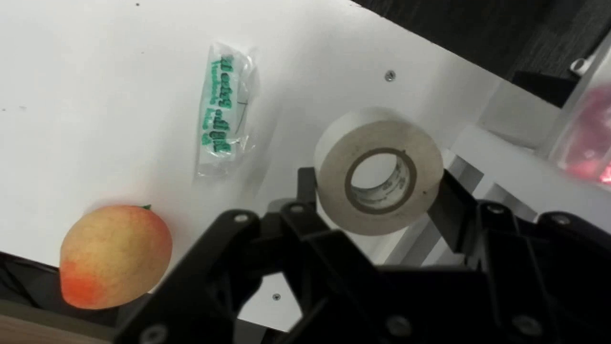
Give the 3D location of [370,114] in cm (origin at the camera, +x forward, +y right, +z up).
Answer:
(15.4, 2.8, 2.6)

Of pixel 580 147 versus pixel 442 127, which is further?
pixel 442 127

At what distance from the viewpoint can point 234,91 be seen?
9.20 inches

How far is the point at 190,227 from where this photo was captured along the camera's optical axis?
0.976 ft

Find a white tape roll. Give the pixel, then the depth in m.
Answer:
[329, 144], 0.155 m

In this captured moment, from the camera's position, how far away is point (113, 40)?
0.237 m

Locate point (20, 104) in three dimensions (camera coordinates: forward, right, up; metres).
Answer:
(0.250, -0.204, 0.049)

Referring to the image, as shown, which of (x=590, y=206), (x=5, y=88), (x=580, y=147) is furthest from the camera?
(x=5, y=88)

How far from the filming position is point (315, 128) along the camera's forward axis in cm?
27.2

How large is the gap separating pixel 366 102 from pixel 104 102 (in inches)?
7.56

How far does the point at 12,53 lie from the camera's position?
237 mm

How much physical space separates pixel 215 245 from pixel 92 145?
0.216 metres

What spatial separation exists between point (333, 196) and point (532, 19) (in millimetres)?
1102

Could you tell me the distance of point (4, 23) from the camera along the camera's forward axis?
0.229 meters

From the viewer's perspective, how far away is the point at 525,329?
6.7 centimetres

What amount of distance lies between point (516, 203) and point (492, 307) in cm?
16.5

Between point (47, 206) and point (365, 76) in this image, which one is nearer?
point (365, 76)

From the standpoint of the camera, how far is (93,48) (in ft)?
0.783
